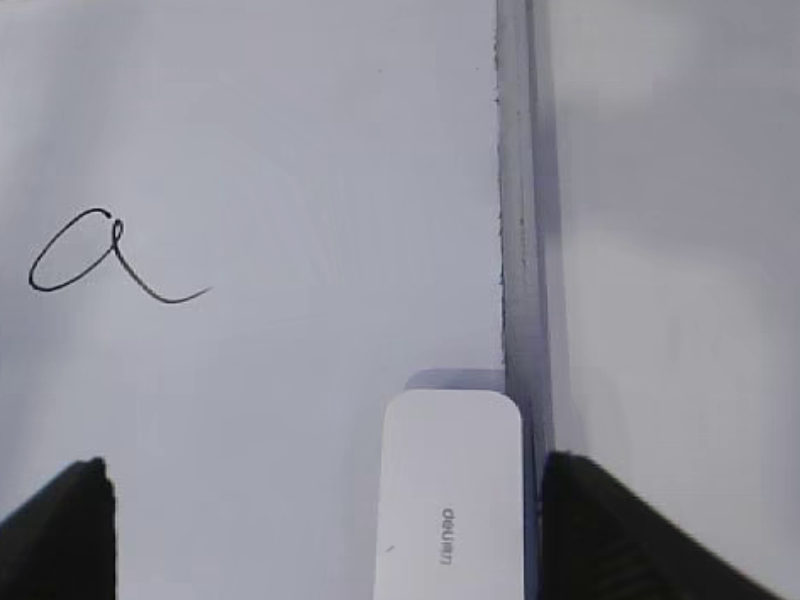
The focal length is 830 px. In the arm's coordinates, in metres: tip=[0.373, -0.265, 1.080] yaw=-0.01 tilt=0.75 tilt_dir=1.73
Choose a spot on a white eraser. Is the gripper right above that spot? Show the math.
White eraser: at (451, 544)
Where the gripper would land: (400, 569)
Gap right in the image ~ 0.021 m
Gap up in the image ~ 0.009 m
Image right, in the arm's axes = (cos(yaw), sin(yaw)) = (cos(-0.01), sin(-0.01)) = (1.000, -0.010)
Image up, in the arm's axes = (-sin(yaw), cos(yaw)) = (0.010, 1.000)
Move = gap right * image right + gap up * image up = 0.021 * (1.000, -0.010) + 0.009 * (0.010, 1.000) = (0.021, 0.009) m
Target = tip + move = (0.373, -0.265) + (0.021, 0.009) = (0.394, -0.256) m
Length of the move = sqrt(0.021**2 + 0.009**2) = 0.023 m
Lined up (within 0.02 m)? 0.023 >= 0.02, so no
